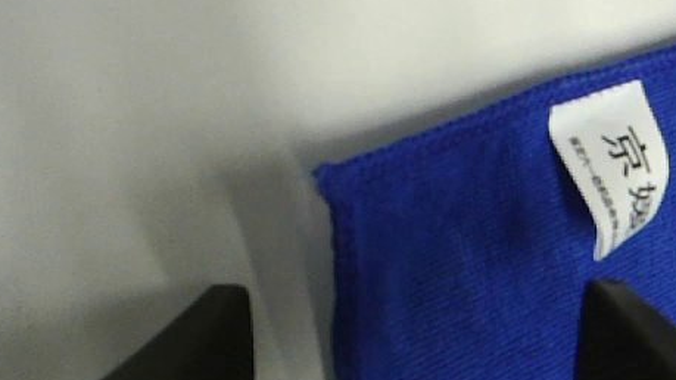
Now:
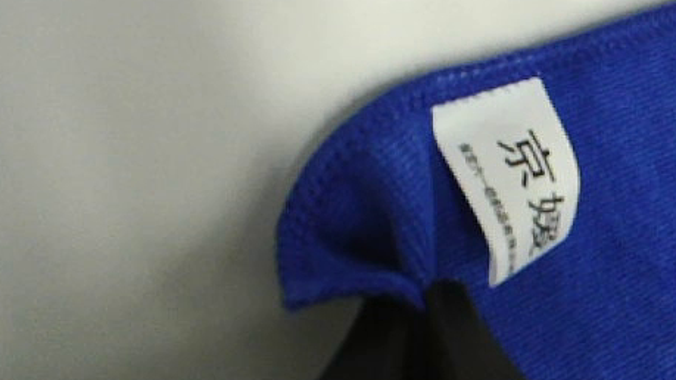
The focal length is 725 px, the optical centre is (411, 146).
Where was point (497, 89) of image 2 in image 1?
[604, 90]
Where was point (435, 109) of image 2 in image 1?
[553, 108]
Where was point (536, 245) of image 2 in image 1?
[631, 226]
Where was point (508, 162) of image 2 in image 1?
[612, 154]
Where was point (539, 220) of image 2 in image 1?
[636, 205]
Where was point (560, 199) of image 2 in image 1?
[653, 188]
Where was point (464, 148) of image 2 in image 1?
[574, 141]
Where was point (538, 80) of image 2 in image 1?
[638, 82]
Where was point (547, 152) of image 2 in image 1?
[643, 146]
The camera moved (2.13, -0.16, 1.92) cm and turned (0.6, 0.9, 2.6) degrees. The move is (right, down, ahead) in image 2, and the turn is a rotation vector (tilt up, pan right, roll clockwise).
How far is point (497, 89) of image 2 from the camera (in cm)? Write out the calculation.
Match in image 1: (604, 90)
Lens distortion: small
With the camera's turn undone = (604, 90) rotated by (-0.6, -0.9, -2.6) degrees = (589, 89)
Shift in x = 589 - 497 = 92 px
Pixels from centre = 589 - 411 = 178 px
Depth = (focal length * move right - pixels from centre * move ahead) / shift = (725 * 2.13 - 178 * 1.92) / 92 = (1544.25 - 341.76) / 92 = 1202.49 / 92 = 13.1 cm
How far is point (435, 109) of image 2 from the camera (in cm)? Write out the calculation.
Match in image 1: (553, 108)
Lens distortion: small
With the camera's turn undone = (553, 108) rotated by (-0.6, -0.9, -2.6) degrees = (539, 110)
Shift in x = 539 - 435 = 104 px
Pixels from centre = 539 - 411 = 128 px
Depth = (focal length * move right - pixels from centre * move ahead) / shift = (725 * 2.13 - 128 * 1.92) / 104 = (1544.25 - 245.76) / 104 = 1298.49 / 104 = 12.5 cm
